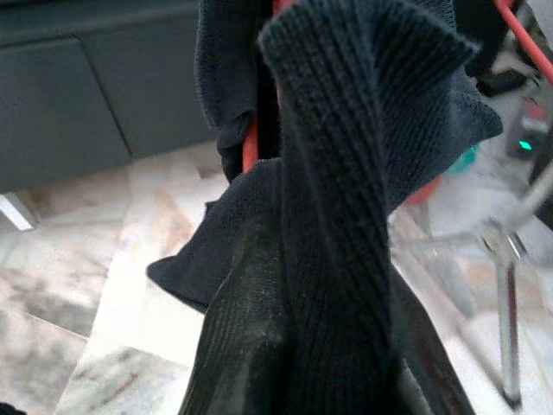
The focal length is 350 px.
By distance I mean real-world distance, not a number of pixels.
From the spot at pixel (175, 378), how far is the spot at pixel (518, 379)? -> 67.1 cm or so.
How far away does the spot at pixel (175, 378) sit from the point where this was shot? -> I'd say 73.6 cm.
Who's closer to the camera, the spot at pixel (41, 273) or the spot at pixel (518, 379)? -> The spot at pixel (518, 379), I think.
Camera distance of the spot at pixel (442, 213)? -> Somewhere near 99.4 cm.
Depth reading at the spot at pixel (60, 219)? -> That's 103.0 cm.
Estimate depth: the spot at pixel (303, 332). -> Roughly 5.7 cm.
